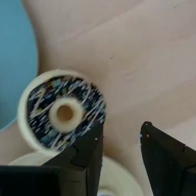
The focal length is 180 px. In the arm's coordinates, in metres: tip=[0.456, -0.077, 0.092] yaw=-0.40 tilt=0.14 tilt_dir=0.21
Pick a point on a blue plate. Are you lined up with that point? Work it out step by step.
Blue plate: pixel (6, 49)
Where the gripper would land: (102, 101)
Gap right in the image ≈ -0.094 m
Gap up in the image ≈ 0.050 m
Image right, in the arm's axes = (cos(yaw), sin(yaw)) = (cos(-0.40), sin(-0.40)) = (0.921, -0.389)
Image up, in the arm's axes = (-sin(yaw), cos(yaw)) = (0.389, 0.921)
Move = gap right · image right + gap up · image up = -0.094 · (0.921, -0.389) + 0.050 · (0.389, 0.921) = (-0.067, 0.083) m
New position = tip + move = (0.456, -0.077) + (-0.067, 0.083) = (0.389, 0.006) m
Distance to move = √((-0.067)² + 0.083²) = 0.107 m
Lined up (within 0.02 m)? 0.107 ≥ 0.02, so no
